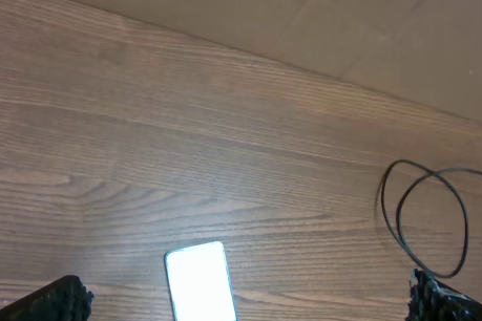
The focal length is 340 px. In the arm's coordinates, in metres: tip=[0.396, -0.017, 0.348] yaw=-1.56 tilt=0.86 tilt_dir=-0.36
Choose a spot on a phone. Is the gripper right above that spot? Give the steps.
Phone: at (198, 276)
Spot straight below the gripper: (135, 287)
Error right in the image ≈ 0.074 m
Error up in the image ≈ 0.013 m
Image right, in the arm's axes = (cos(yaw), sin(yaw)) = (cos(-1.56), sin(-1.56)) = (0.011, -1.000)
Image up, in the arm's axes = (-sin(yaw), cos(yaw)) = (1.000, 0.011)
Move = error right × image right + error up × image up = 0.074 × (0.011, -1.000) + 0.013 × (1.000, 0.011) = (0.014, -0.074) m
New position = tip + move = (0.396, -0.017) + (0.014, -0.074) = (0.410, -0.091) m
Distance to move = √(0.014² + (-0.074)²) = 0.075 m
Lined up (within 0.02 m)? 0.075 ≥ 0.02, so no
